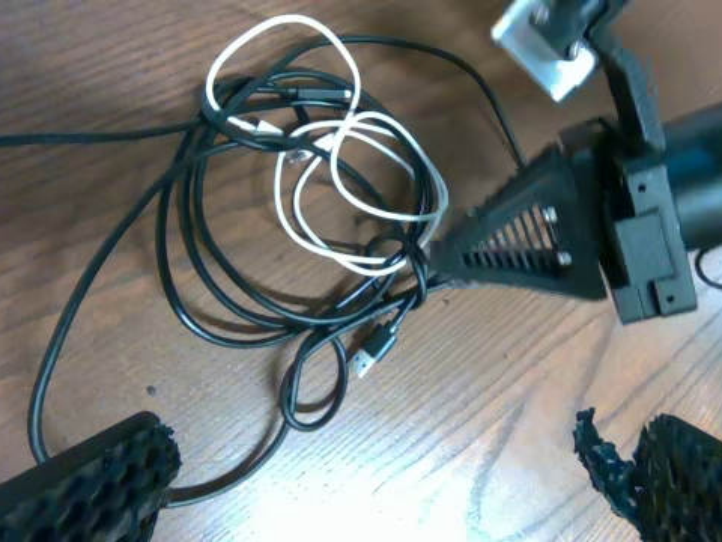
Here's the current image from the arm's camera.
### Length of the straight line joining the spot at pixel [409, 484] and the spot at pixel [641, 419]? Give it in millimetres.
186

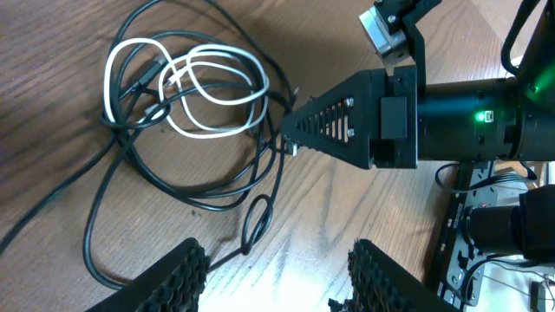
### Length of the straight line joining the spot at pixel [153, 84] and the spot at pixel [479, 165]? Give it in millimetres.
479

